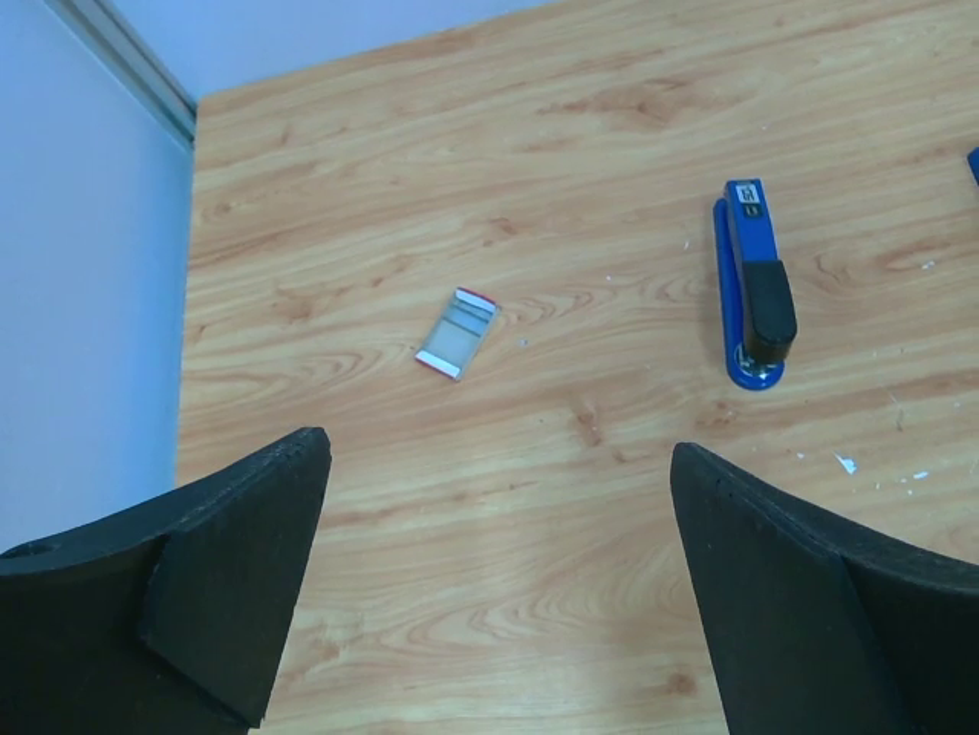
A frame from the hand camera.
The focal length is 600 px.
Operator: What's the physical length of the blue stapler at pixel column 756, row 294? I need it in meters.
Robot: Best guess, 0.152 meters.
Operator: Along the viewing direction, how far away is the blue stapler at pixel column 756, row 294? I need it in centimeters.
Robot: Roughly 37.3 centimeters from the viewpoint.
